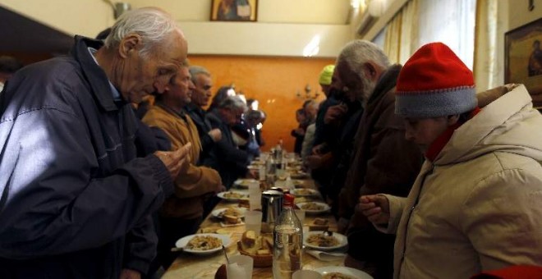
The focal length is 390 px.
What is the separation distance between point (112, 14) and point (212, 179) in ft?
21.1

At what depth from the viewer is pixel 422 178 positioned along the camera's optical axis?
1217 millimetres

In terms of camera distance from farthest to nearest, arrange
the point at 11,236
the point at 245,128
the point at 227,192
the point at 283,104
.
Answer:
the point at 283,104 > the point at 245,128 > the point at 227,192 > the point at 11,236

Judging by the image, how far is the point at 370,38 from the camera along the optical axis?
6.81 meters

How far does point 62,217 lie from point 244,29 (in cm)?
822

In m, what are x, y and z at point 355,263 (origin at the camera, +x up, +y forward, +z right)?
(-0.50, 1.58, 0.34)

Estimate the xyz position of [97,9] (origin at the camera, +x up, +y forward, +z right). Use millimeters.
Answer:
(2299, 6898, -3067)

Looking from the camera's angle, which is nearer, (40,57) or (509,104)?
(509,104)

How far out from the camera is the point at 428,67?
117 cm

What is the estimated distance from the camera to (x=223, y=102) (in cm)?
402

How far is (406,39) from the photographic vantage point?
484 centimetres

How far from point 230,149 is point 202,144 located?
311 mm

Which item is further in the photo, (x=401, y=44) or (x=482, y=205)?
(x=401, y=44)

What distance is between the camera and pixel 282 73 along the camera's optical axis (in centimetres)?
900

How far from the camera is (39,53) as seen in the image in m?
7.51

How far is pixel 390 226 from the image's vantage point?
1.47 metres

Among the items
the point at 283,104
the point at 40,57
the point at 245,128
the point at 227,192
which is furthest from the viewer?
the point at 283,104

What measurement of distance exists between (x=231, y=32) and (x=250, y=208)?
699cm

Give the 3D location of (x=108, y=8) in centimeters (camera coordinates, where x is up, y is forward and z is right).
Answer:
(247, 737, -306)

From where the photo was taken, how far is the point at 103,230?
3.28 ft

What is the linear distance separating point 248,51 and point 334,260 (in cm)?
761

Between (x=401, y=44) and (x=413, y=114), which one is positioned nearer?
(x=413, y=114)

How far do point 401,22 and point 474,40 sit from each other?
8.00ft
